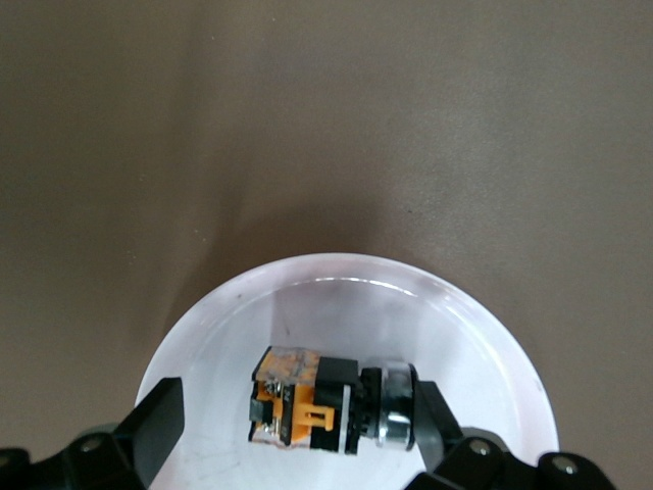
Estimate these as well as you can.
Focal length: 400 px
[INFO] dist the spot at (124,365) to the orange switch at (305,399) (cm): 10.2
[INFO] point-to-point distance the spot at (278,41)–the spot at (266,412) (cm): 15.6
[INFO] distance from camera to the orange switch at (305,399) (cm): 15.0
[INFO] depth of the spot at (266,412) (cm): 15.0
[INFO] lens-to-spot at (206,442) distance (cm): 18.8
[INFO] the spot at (364,57) distance to camera (cm): 17.2
[INFO] distance from camera to the spot at (138,242) (cm): 18.8
